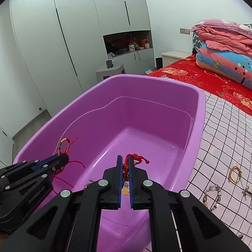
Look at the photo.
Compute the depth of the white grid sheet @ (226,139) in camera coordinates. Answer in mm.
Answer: 309
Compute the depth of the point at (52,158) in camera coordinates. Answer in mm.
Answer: 145
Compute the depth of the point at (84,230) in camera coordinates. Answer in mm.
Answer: 36
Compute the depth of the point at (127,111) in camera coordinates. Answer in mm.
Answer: 374
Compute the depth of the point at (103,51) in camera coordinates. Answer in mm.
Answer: 1364
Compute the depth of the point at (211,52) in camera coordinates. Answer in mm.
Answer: 622
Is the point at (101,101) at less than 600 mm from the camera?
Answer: Yes.
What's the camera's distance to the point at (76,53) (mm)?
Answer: 1151
